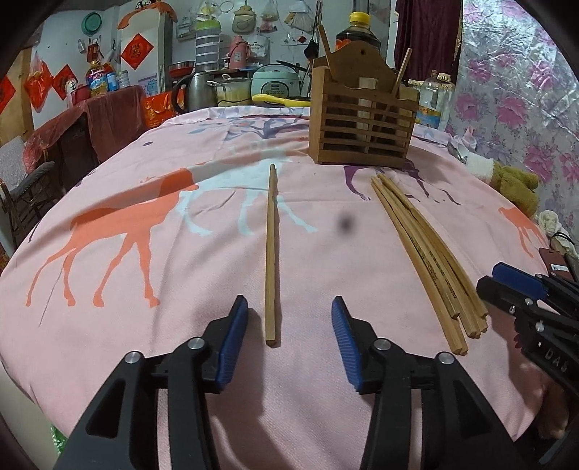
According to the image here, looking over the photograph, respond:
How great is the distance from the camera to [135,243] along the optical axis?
15.7cm

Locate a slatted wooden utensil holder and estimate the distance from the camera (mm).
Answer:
[362, 119], 246 mm

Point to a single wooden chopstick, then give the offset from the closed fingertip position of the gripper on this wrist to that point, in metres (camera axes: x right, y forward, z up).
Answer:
(271, 250), offset (-0.013, 0.029, 0.032)

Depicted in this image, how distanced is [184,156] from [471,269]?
39.2 centimetres

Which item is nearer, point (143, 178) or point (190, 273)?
point (190, 273)

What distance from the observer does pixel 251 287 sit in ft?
0.45

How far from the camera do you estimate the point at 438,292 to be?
0.13 metres

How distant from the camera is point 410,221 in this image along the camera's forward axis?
198 millimetres

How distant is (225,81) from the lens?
741 millimetres

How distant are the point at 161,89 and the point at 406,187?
2.49 metres

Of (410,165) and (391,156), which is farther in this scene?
(410,165)

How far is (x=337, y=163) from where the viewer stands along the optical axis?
0.29 meters

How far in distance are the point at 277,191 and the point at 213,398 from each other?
0.19 m

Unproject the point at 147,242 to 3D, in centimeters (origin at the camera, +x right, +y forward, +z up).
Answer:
(-12.0, 15.9, 0.3)

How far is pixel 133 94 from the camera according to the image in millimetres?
1224

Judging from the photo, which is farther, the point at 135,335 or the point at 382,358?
the point at 135,335

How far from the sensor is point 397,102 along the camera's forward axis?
22.9 cm

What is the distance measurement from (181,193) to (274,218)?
0.11 metres

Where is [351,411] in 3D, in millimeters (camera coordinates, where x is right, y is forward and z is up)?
(29, 82, -79)
